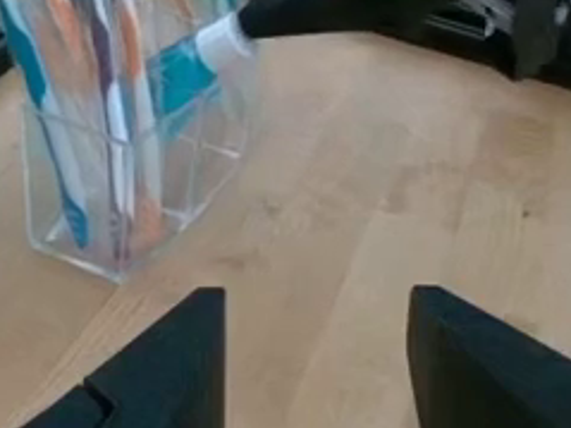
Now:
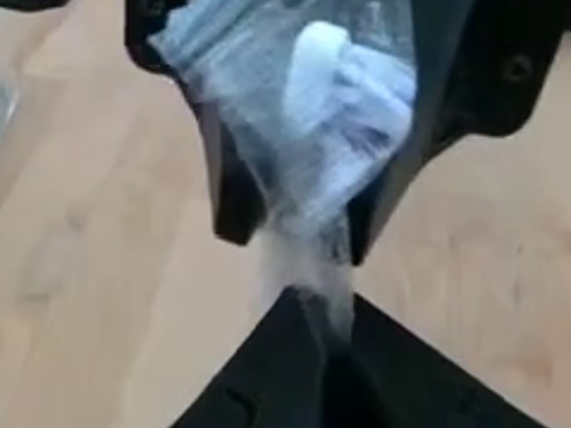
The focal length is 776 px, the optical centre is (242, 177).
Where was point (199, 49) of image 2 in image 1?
moved
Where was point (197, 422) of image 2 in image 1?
on the gripper
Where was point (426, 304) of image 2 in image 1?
out of view
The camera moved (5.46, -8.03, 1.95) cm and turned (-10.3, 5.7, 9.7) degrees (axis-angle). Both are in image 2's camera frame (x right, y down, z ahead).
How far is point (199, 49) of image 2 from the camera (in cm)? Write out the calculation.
Same point in image 1: it moved, so can't triangulate
Depth ≈ 9.4 cm
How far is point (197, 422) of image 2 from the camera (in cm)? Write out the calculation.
Same point in image 1: it moves with the camera, so can't triangulate
Depth ≈ 6.8 cm
